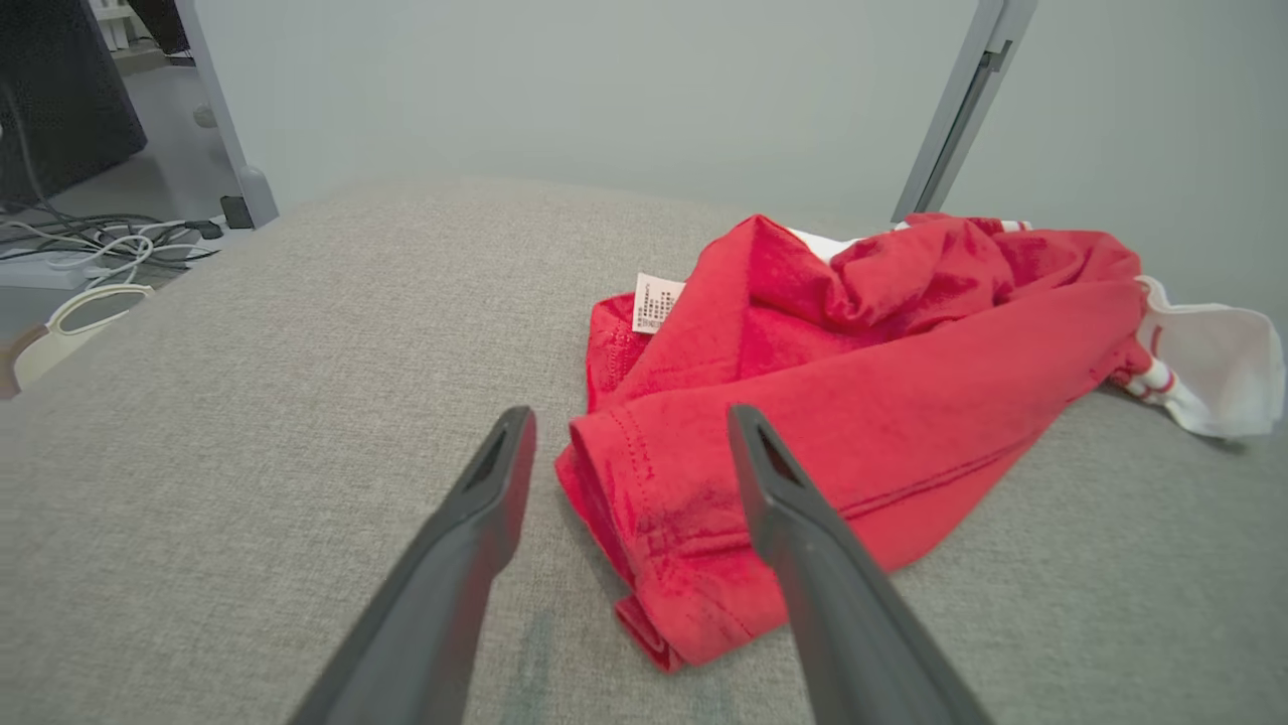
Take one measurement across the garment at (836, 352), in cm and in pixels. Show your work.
True size ≈ 14.1 cm
Endpoints: (772, 222), (931, 547)
Apparent size = √((931 - 772)² + (547 - 222)²) = 362 px
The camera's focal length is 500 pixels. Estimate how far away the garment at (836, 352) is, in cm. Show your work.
Distance = focal length × true size / apparent size = 500 × 14.1 / 362 = 19.5 cm
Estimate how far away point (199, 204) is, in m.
1.113
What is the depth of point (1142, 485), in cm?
19.7
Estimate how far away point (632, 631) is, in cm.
14.3
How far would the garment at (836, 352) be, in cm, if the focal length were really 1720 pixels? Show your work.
Distance = focal length × true size / apparent size = 1720 × 14.1 / 362 = 67.0 cm
